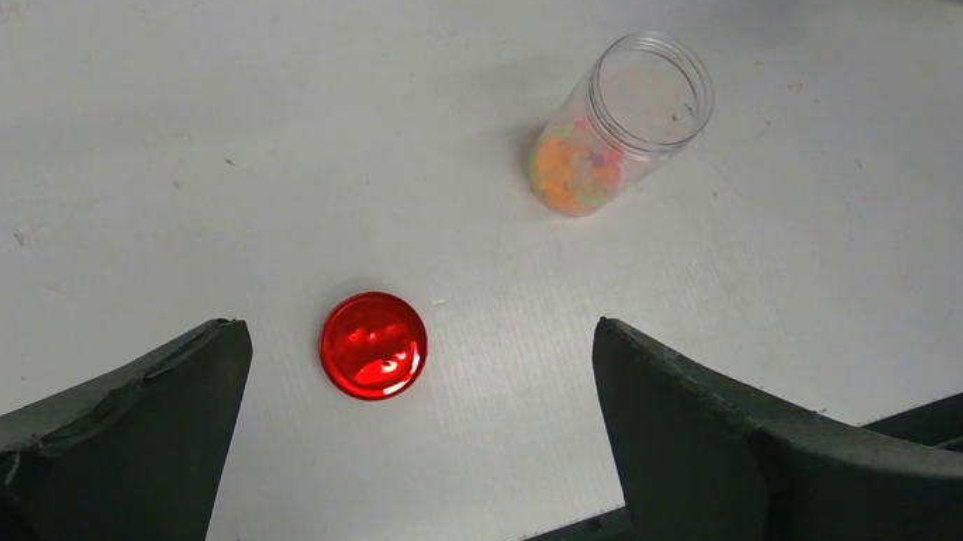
Left of the end effector or right of it, where's the red lid?
From what I can see, left.
Relative to the hand, does the jar fall on the left or right?
The answer is right.
